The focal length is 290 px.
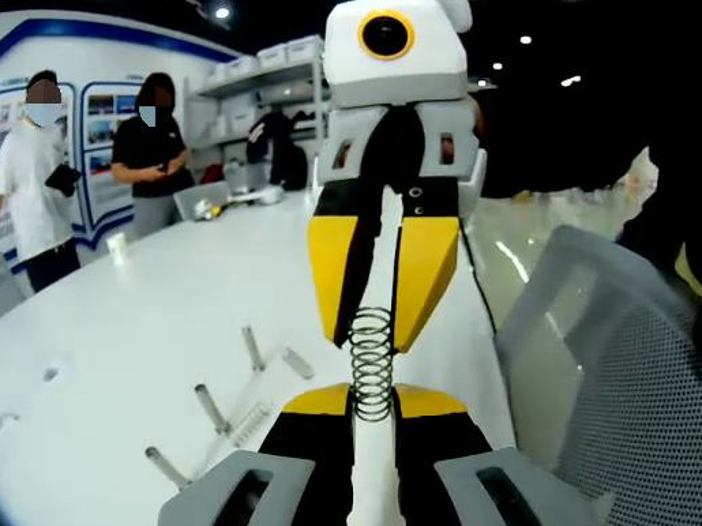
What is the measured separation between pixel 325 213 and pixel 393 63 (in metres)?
0.09

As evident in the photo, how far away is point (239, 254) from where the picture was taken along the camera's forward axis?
0.69 metres

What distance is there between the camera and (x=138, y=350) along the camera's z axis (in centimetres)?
32.3

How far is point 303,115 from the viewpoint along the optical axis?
226.1cm

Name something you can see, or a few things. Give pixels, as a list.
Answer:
- spring (370, 365)

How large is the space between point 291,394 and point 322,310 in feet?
0.71

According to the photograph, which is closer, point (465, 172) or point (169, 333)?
point (465, 172)

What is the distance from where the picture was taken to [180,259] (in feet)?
2.26

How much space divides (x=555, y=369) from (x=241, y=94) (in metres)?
3.46

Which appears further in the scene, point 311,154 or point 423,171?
point 311,154

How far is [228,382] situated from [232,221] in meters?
0.92

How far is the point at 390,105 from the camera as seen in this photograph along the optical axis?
145mm

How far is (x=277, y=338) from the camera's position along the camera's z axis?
0.36 m

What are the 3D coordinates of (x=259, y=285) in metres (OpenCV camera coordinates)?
(-0.169, 0.043, 0.516)

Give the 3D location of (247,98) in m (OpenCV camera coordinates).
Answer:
(-1.248, -1.906, 2.845)

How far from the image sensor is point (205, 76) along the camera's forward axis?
2366 millimetres

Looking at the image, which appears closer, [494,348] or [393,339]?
[393,339]

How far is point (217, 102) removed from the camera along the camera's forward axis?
2.65m
